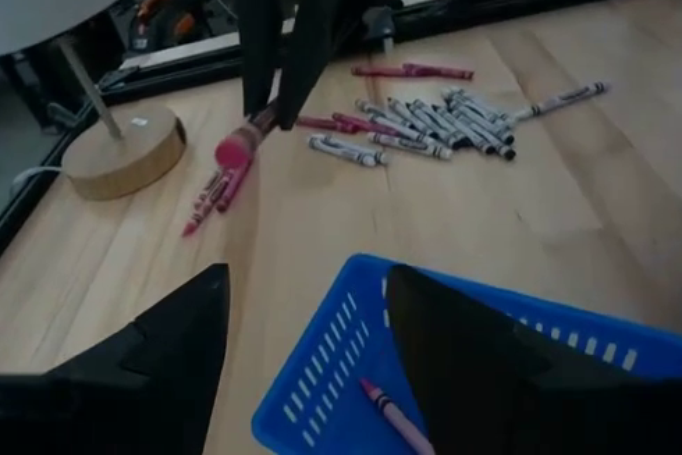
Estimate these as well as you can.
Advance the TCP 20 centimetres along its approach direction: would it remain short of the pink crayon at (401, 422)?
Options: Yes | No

No

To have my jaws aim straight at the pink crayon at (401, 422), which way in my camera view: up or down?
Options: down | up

down

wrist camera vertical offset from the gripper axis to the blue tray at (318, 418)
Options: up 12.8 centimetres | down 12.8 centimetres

down 12.8 centimetres

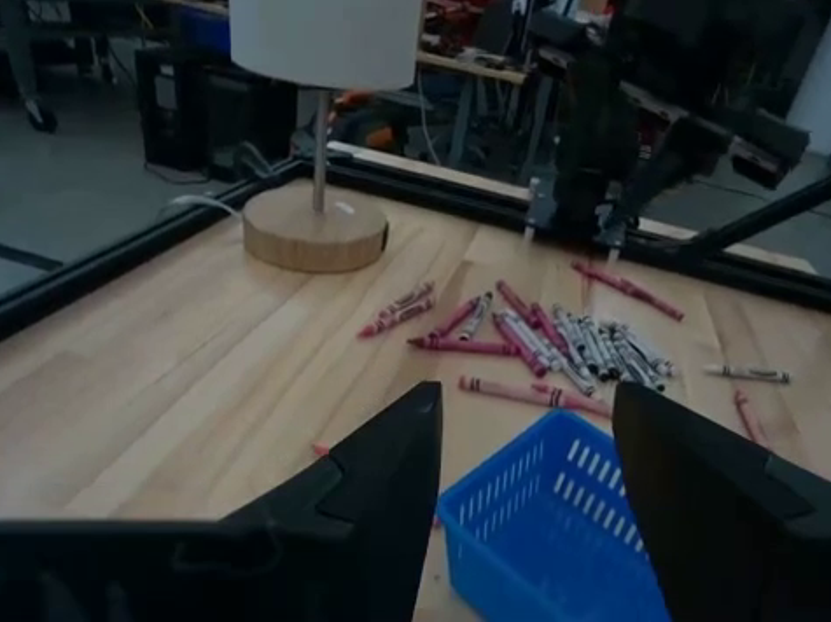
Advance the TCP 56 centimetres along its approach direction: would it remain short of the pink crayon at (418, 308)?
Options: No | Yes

No

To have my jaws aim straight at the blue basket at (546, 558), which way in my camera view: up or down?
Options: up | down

down

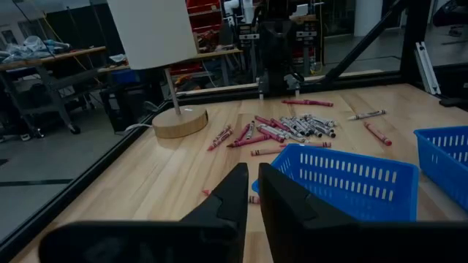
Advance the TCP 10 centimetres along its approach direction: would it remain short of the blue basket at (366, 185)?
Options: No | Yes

Yes

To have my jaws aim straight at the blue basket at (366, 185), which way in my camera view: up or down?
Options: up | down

down

